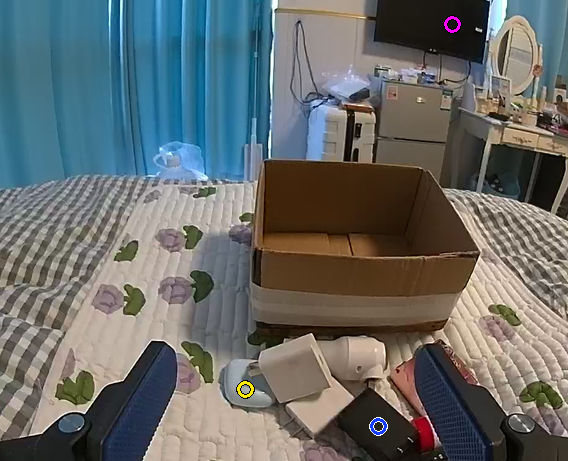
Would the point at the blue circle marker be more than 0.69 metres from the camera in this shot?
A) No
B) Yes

A)

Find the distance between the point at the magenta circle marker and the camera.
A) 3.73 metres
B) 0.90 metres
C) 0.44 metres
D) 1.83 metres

D)

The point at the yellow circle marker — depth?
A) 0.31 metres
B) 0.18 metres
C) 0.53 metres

A)

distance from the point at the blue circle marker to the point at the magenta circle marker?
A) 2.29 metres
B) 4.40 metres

A)

